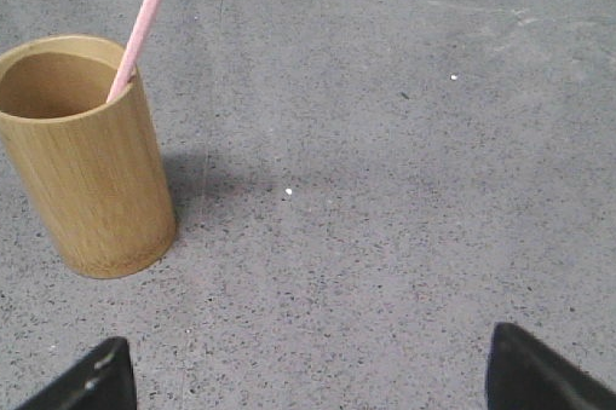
Which side edge, right or left, would the bamboo cylinder at (84, 154) leave the frame through if it took the shortest horizontal path out?
[A] left
[B] right
[A] left
Would a small leftward shift of the gripper, as seen by the wrist camera, take it toward or away from the bamboo cylinder at (84, 154)?
[A] away from
[B] toward
[B] toward
